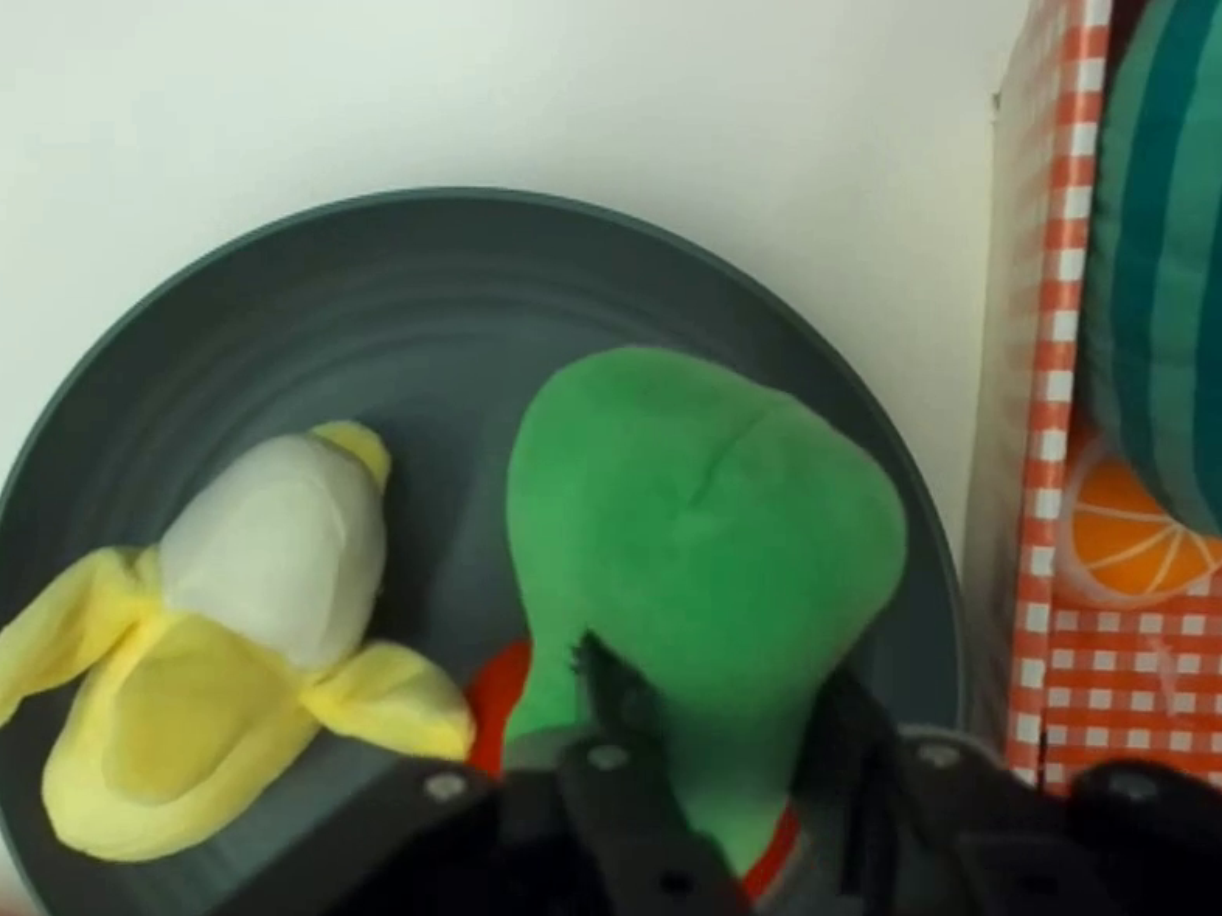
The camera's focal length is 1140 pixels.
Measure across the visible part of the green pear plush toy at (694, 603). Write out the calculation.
Actual span ≈ 5.2 cm
Edges: (505, 515), (833, 668)
Span in pixels = √((833 − 505)² + (668 − 515)²) = 362 px
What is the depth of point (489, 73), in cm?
30.0
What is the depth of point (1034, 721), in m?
0.218
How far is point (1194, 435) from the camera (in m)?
0.212
